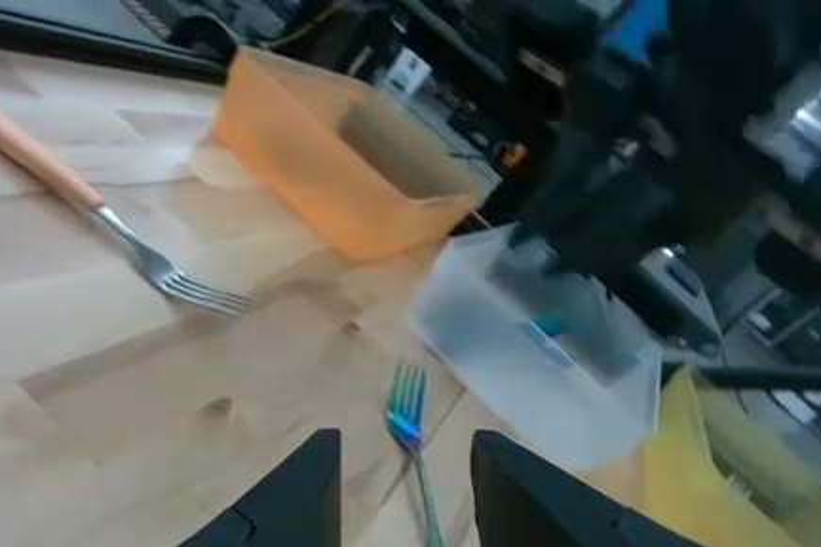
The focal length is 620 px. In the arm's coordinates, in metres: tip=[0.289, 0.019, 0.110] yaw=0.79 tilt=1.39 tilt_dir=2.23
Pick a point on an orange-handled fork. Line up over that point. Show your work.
Orange-handled fork: pixel (46, 160)
Spot straight below the gripper: below the image
Offset right in the image ≈ -0.126 m
Offset up in the image ≈ 0.228 m
Image right, in the arm's axes = (cos(yaw), sin(yaw)) = (cos(0.79), sin(0.79)) = (0.704, 0.710)
Image up, in the arm's axes = (-sin(yaw), cos(yaw)) = (-0.710, 0.704)
Move = offset right · image right + offset up · image up = -0.126 · (0.704, 0.710) + 0.228 · (-0.710, 0.704) = (-0.251, 0.071) m
Target = tip + move = (0.289, 0.019) + (-0.251, 0.071) = (0.038, 0.090) m
Distance to move = √((-0.251)² + 0.071²) = 0.261 m
Lined up to begin with (within 0.02 m)? 0.261 ≥ 0.02, so no
